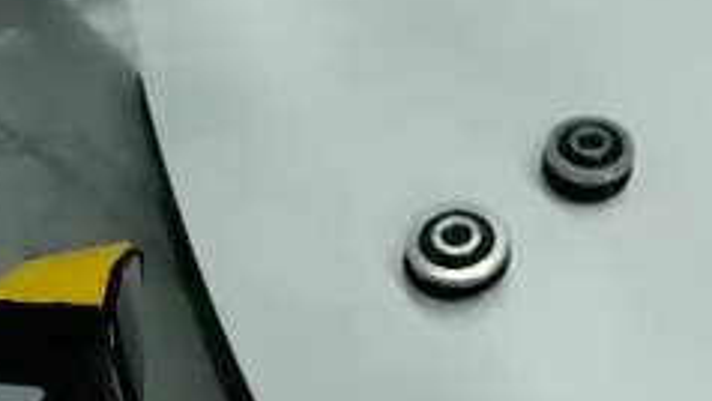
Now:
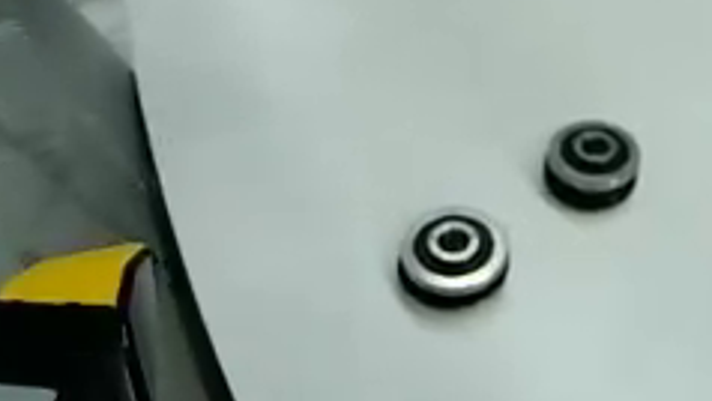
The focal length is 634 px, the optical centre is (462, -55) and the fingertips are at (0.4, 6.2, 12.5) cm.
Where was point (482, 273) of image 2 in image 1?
[484, 266]
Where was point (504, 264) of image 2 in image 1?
[505, 257]
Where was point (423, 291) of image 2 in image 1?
[428, 284]
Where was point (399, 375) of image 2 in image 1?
[406, 369]
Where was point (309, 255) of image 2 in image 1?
[314, 251]
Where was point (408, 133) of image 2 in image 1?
[409, 131]
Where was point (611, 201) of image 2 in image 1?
[607, 194]
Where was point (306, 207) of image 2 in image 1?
[312, 206]
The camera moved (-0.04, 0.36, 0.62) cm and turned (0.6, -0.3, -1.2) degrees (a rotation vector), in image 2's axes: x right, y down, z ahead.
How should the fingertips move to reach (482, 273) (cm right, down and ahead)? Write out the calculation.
Same point in image 1: (484, 266)
Lens distortion: too large to triangulate
Estimated depth: about 21.3 cm
Right of the camera: about 0.8 cm
Down from the camera: about 12.2 cm
From the fingertips = (right, down, depth) - fingertips = (0.8, 12.2, 21.3) - (0.4, 6.2, 12.5) = (0.4, 6.0, 8.8) cm
Between the fingers? no
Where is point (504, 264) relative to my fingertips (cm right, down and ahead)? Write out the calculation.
Same point in image 1: (505, 257)
Lens distortion: too large to triangulate
Estimated depth: about 22.0 cm
Right of the camera: about 1.6 cm
Down from the camera: about 12.2 cm
From the fingertips = (right, down, depth) - fingertips = (1.6, 12.2, 22.0) - (0.4, 6.2, 12.5) = (1.2, 6.0, 9.5) cm
Between the fingers? no
